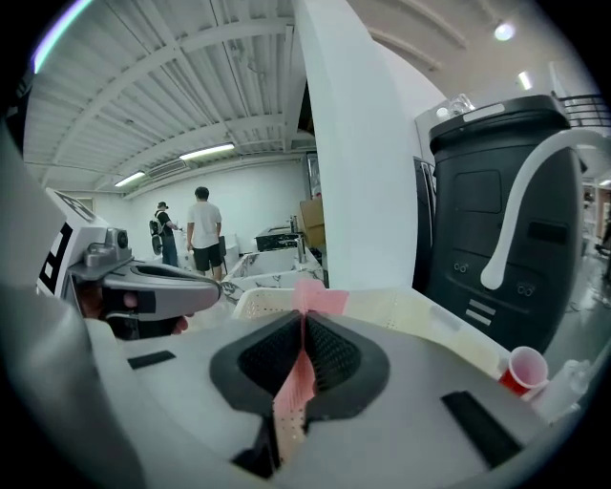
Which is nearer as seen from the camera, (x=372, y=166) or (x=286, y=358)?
(x=286, y=358)

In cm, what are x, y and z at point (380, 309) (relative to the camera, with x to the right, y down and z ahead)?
(17.4, 16.2, 29.9)

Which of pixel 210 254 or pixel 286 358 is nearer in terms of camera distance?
pixel 286 358

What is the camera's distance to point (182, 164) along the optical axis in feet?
9.18

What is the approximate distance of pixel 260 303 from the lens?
0.25 meters

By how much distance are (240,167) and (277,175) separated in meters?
1.04

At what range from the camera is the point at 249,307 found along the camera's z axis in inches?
8.78

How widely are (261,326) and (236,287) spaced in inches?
23.39

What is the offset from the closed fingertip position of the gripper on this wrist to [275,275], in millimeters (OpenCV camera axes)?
(-124, 92, 489)

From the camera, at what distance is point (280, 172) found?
3.62m

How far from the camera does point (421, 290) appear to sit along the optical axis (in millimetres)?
561

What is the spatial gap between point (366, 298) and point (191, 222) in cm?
232.5

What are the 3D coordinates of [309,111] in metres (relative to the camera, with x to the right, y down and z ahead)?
(0.060, -2.222, 1.966)

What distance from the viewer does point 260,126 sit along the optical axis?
6.930 ft

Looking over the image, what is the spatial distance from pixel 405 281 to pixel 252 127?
3032 mm

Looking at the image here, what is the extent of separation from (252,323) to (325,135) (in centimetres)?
50.0

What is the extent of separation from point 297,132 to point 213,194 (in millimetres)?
2677

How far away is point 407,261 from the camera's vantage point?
39.1 centimetres

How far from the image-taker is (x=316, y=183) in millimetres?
2101

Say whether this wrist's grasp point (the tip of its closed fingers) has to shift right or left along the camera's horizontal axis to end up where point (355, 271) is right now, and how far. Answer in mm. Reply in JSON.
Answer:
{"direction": "right", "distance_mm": 139}

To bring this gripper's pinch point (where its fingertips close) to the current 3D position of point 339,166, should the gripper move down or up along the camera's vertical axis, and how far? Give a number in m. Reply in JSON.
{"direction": "up", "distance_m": 0.244}

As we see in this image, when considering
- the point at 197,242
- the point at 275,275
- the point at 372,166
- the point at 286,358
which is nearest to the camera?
the point at 286,358

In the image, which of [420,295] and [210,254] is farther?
[210,254]

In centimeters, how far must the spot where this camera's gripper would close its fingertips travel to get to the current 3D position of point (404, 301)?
30.9

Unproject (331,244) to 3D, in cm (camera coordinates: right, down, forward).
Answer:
(9.0, 0.9, 50.2)

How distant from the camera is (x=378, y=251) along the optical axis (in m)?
0.37

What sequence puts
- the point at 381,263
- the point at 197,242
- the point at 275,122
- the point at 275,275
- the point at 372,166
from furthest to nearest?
the point at 275,122, the point at 197,242, the point at 275,275, the point at 381,263, the point at 372,166
